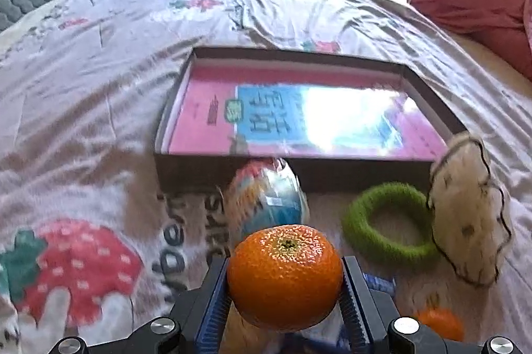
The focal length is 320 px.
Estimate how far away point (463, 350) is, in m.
0.066
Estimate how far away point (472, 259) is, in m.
0.184
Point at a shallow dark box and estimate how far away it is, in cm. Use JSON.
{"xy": [198, 167], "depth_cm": 23.1}
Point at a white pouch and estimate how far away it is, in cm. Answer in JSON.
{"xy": [471, 220], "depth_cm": 18.5}
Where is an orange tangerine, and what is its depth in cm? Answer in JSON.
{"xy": [285, 282], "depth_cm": 9.4}
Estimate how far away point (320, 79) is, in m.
0.407
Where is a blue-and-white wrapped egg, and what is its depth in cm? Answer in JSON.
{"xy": [267, 199], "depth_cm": 17.6}
